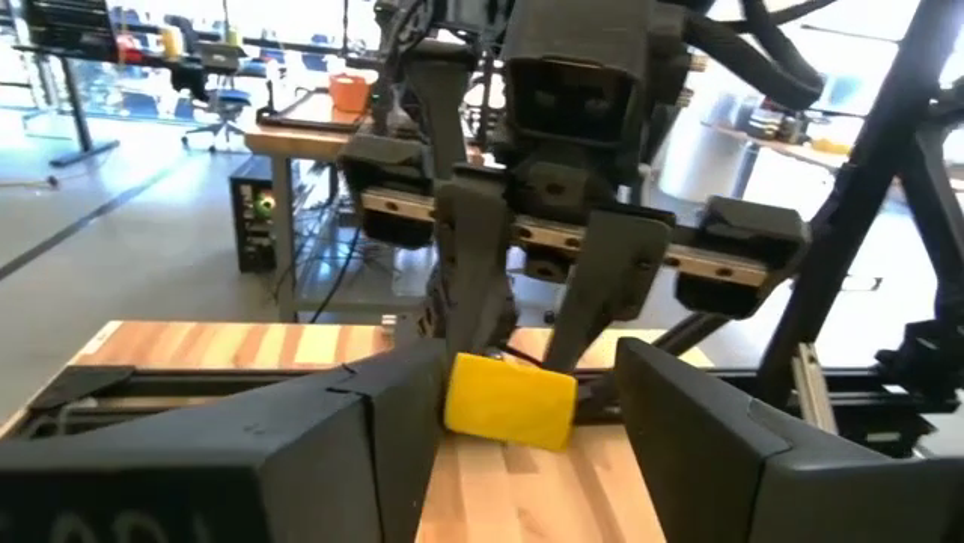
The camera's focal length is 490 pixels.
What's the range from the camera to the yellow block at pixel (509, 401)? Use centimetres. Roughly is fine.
Around 10 cm.
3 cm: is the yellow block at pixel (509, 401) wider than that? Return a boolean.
false
